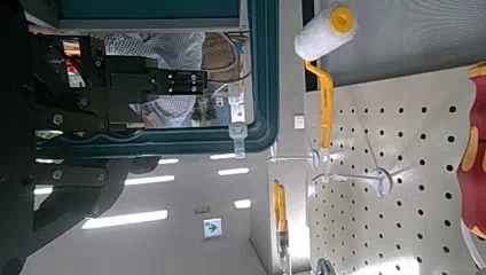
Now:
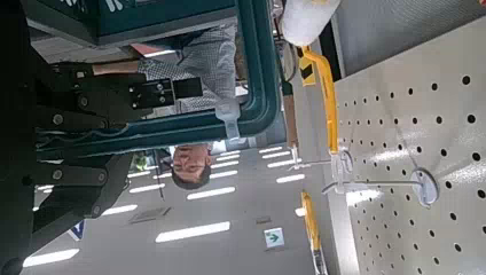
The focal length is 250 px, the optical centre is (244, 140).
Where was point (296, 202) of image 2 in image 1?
[237, 194]
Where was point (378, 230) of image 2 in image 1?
[335, 216]
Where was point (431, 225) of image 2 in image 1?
[381, 210]
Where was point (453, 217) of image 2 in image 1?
[399, 203]
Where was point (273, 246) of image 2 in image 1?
[210, 236]
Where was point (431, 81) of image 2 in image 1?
[399, 106]
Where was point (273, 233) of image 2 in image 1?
[212, 223]
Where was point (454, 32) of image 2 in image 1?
[421, 75]
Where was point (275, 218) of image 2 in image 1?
[214, 208]
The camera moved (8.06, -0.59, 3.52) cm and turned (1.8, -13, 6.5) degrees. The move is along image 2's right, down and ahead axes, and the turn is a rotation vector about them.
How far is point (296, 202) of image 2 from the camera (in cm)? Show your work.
Same point in image 1: (237, 194)
Lens distortion: small
Without the rotation = (237, 194) rotated by (-1.8, 13, -6.5) degrees = (301, 201)
Shift in x = 301 - 296 = 5 px, too small to triangulate
Estimated depth: about 393.1 cm
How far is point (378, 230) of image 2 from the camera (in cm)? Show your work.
Same point in image 1: (335, 216)
Lens distortion: small
Without the rotation = (335, 216) rotated by (-1.8, 13, -6.5) degrees = (418, 219)
Shift in x = 418 - 378 = 40 px
Pixels from centre = 418 - 244 = 174 px
Depth = (focal length * move right - pixels from centre * move ahead) / shift = (250 * 8.06 - 174 * 3.52) / 40 = (2015 - 612.48) / 40 = 1402.52 / 40 = 35.1 cm
